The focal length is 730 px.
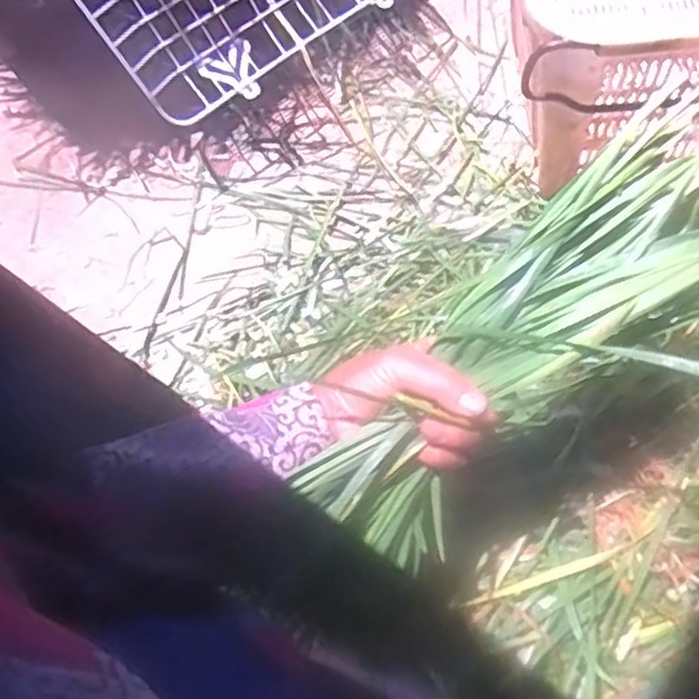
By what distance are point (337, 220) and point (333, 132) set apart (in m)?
0.15

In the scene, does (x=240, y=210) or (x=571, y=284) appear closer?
(x=571, y=284)

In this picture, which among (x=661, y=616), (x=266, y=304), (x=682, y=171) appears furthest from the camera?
(x=266, y=304)

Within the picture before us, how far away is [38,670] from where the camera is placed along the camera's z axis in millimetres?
241

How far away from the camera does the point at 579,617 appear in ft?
1.83

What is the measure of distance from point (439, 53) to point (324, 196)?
11.76 inches

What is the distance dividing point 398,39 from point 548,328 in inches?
31.74

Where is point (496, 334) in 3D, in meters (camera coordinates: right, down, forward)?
(0.089, -0.009, 0.430)

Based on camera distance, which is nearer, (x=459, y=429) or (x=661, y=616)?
(x=459, y=429)

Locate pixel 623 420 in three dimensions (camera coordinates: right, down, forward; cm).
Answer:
(24.2, 6.2, 62.7)

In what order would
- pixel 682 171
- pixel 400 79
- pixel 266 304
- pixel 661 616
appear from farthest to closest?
pixel 400 79 → pixel 266 304 → pixel 661 616 → pixel 682 171

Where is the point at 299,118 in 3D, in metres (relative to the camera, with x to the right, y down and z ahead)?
(-0.068, -0.332, 1.041)

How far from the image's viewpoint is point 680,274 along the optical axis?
0.40 metres

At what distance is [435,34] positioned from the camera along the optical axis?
107.6cm

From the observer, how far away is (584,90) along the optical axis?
2.227 feet

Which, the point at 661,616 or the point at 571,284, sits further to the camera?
the point at 661,616

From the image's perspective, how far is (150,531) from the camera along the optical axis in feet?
1.38

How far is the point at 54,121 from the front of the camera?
1110 millimetres

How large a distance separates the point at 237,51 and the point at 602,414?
63.2cm

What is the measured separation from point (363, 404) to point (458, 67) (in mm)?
768

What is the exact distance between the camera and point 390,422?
1.451 feet

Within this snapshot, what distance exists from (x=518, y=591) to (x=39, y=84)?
993 mm

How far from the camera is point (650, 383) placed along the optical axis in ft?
2.13
